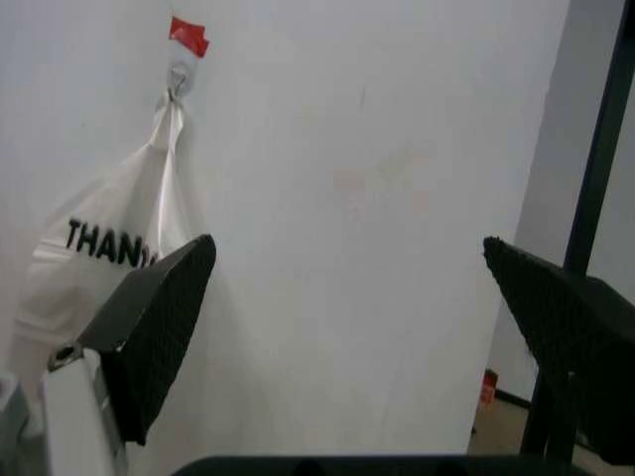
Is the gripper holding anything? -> No, the gripper's jaws are open and nothing is between them but the pale surface behind.
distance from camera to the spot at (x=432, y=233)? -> Estimated at 449 millimetres.
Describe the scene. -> Two dark gripper jaws are spread open in front of a plain, pale wall-like surface. A white plastic bag with dark lettering hangs on the left from a hook, with a bit of red above it. On the right are a dark upright bar and, lower down, a small patch of brownish floor with a red object.
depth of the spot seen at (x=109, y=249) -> 442 millimetres.
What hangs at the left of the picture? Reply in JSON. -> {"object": "white plastic bag with dark printed lettering"}
